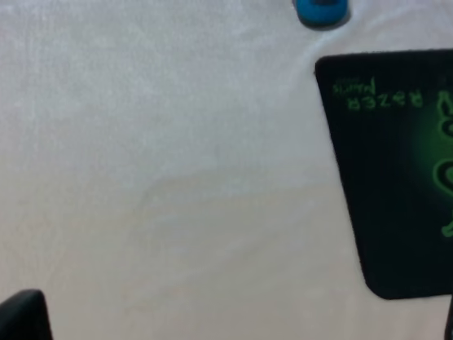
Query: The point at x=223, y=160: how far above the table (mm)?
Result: Its height is 0 millimetres.
